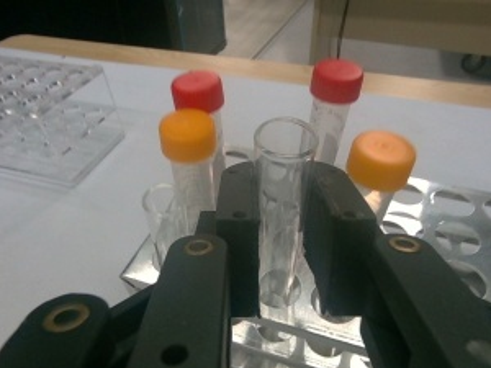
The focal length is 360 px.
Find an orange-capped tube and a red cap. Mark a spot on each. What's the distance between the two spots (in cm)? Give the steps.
Orange-capped tube: pixel (382, 159), depth ≈ 11.1 cm
Red cap: pixel (337, 74), depth ≈ 14.3 cm
Offset in the image plane ≈ 3.8 cm
Depth offset = 14.3 − 11.1 = 3.2 cm
Distance = √(offset in the image plane² + depth offset²) = √(3.8² + 3.2²) = 5.0 cm
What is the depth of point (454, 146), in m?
0.329
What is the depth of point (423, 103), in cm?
38.5
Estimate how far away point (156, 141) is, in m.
0.346
